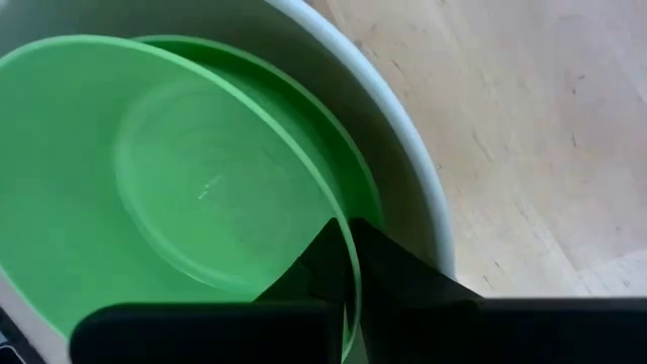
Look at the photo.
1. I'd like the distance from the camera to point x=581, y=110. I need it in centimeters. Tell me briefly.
Maybe 11.1 cm.
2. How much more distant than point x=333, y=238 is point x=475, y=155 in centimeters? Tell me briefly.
3.9 cm.
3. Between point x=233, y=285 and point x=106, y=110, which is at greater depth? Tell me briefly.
Probably point x=233, y=285.
